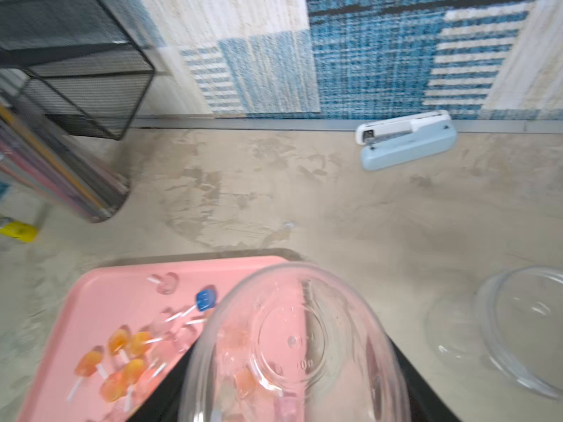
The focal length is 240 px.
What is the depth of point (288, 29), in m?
0.29
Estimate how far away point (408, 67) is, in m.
0.30
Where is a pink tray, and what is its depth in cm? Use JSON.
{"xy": [114, 297], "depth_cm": 30.0}
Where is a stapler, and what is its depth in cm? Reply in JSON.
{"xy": [399, 140], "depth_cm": 28.1}
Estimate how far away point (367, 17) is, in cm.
26.5
